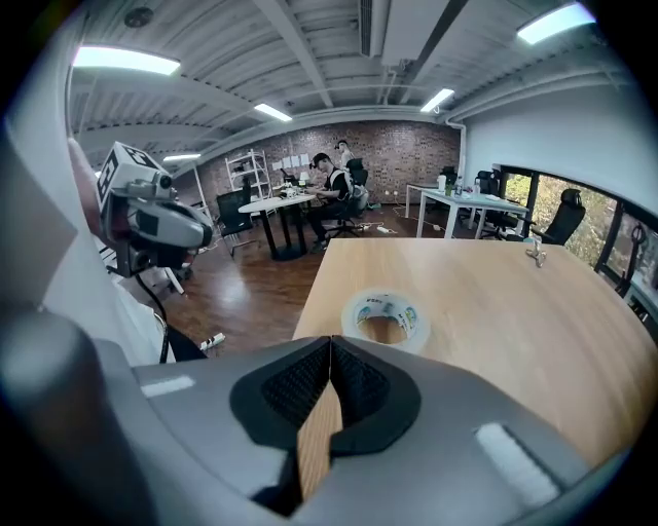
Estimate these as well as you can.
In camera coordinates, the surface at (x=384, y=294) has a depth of 0.21 m.
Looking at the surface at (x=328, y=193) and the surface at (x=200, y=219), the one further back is the surface at (x=328, y=193).
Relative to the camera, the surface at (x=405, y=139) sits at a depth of 3.08 m.
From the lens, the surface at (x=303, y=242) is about 2.00 m away.
